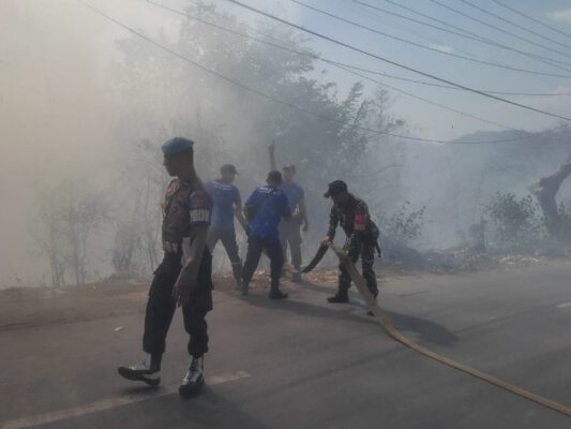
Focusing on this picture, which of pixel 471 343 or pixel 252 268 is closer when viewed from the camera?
pixel 471 343

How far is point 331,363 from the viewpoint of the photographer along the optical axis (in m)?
4.45

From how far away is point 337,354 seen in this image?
15.4 feet

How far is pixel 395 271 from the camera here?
10.2m

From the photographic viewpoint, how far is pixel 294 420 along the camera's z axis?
3.34 m

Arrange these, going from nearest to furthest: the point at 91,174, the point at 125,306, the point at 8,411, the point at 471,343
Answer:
the point at 8,411 → the point at 471,343 → the point at 125,306 → the point at 91,174

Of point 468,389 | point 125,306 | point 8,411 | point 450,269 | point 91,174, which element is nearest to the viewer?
point 8,411

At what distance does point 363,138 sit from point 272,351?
13785 millimetres

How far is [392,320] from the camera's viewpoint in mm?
6067

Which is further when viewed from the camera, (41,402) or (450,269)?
(450,269)

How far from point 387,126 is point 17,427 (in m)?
20.1

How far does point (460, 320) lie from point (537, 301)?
1874mm

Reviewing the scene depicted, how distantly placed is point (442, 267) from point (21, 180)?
11287 millimetres

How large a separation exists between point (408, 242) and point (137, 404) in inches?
511

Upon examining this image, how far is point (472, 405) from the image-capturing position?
368cm

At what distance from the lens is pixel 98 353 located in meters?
4.55

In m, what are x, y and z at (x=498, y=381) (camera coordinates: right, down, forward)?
(1.70, 1.33, 4.13)

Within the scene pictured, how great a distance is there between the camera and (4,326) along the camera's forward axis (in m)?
5.20

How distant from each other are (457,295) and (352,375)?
163 inches

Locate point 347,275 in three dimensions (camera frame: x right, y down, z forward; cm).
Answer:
(79, 77, 662)

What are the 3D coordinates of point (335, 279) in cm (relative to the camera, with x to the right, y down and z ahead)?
(85, 110, 874)

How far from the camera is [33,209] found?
1435 centimetres

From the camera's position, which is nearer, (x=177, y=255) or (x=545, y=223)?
(x=177, y=255)
